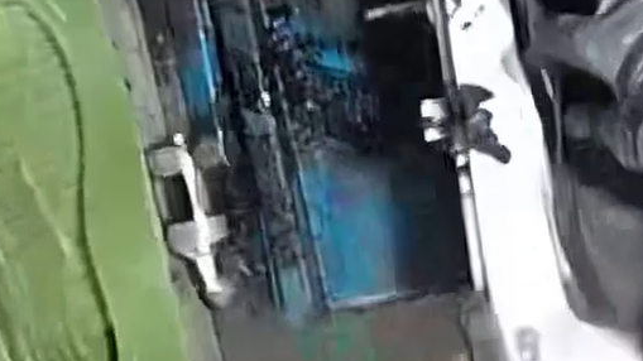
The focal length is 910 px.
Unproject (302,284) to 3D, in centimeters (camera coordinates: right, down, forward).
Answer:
(-1.4, 8.4, 75.8)

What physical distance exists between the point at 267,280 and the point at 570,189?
315 mm

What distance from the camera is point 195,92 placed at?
779mm

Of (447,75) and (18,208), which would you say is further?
(18,208)

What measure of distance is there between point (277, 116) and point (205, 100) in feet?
0.232

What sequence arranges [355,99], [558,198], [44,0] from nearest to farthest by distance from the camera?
1. [558,198]
2. [44,0]
3. [355,99]

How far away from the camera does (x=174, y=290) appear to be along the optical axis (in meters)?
0.631

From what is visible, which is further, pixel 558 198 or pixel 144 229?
pixel 144 229

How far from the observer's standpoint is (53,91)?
2.117 feet

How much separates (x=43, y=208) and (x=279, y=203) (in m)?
0.176

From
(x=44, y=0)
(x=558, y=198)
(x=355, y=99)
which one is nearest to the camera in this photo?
(x=558, y=198)

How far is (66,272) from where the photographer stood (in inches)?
26.86

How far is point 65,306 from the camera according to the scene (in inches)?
26.92

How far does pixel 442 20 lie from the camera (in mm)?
558

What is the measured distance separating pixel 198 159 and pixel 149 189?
1.98 inches

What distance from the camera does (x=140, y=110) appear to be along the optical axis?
0.631 meters

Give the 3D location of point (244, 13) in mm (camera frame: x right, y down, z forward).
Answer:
(-62, -137, 746)

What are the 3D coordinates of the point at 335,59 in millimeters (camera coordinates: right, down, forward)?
(12, -100, 751)

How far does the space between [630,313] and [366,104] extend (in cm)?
30.1

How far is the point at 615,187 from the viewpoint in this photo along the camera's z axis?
1.716ft

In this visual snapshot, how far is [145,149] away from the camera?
2.062 ft

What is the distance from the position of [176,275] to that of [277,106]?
18.0 cm

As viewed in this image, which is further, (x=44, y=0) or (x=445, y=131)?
(x=44, y=0)
